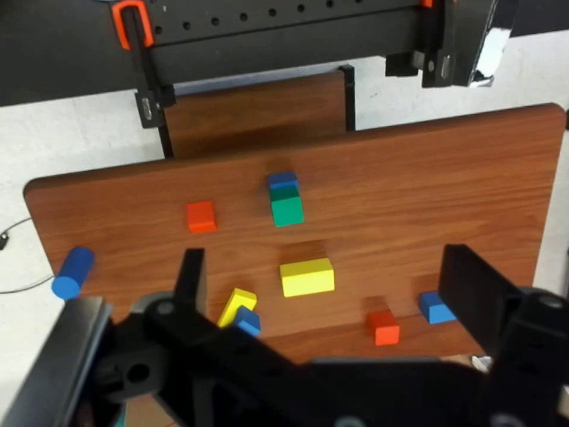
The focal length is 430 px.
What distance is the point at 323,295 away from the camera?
563 millimetres

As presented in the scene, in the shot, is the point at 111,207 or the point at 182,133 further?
the point at 182,133

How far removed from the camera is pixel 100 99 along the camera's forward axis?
1169 millimetres

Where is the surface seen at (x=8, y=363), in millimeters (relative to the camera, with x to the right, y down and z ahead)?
(-991, 541, 1496)

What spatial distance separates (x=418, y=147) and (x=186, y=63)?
10.24 inches

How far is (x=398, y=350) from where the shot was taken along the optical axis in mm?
631

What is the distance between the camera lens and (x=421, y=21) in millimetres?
414

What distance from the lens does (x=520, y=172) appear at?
0.513m

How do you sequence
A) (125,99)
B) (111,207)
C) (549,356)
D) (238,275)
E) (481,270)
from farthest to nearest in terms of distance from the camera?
(125,99), (238,275), (111,207), (481,270), (549,356)

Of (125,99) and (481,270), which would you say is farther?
(125,99)

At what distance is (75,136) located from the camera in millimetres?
1210

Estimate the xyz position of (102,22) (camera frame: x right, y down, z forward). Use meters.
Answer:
(-0.165, -0.174, 0.385)

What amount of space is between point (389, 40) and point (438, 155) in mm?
142

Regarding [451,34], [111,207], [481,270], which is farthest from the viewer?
[111,207]

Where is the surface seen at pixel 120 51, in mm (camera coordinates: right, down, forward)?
(-154, -151, 397)

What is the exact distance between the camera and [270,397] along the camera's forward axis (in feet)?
0.251

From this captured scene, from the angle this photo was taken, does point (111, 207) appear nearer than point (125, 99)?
Yes

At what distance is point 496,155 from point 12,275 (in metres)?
1.421

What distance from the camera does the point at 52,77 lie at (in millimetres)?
401

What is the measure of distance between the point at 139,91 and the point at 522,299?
1.168 ft

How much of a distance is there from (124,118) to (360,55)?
94.5cm

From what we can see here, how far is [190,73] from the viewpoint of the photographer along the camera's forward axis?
41.4 cm

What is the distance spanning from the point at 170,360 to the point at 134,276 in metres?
0.443
